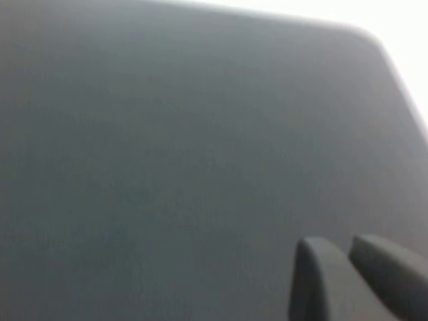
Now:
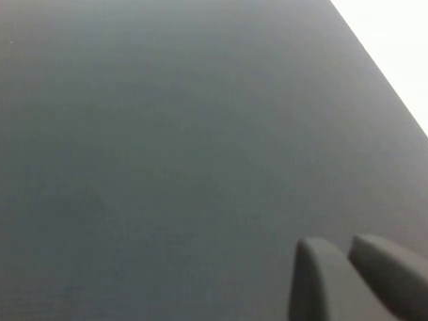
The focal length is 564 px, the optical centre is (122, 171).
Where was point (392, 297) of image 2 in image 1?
on the gripper
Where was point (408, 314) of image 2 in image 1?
on the gripper
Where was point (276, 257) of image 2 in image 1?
out of view
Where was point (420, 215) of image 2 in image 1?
out of view
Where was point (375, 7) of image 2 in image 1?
out of view
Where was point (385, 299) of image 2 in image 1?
on the gripper
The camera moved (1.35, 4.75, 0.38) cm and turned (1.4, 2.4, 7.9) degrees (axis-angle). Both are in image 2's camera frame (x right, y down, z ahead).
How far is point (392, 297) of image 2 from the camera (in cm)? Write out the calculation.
Same point in image 1: it moves with the camera, so can't triangulate
Depth by eye ≈ 9.1 cm
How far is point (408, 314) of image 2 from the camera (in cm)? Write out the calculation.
Same point in image 1: it moves with the camera, so can't triangulate
Depth by eye ≈ 8.7 cm
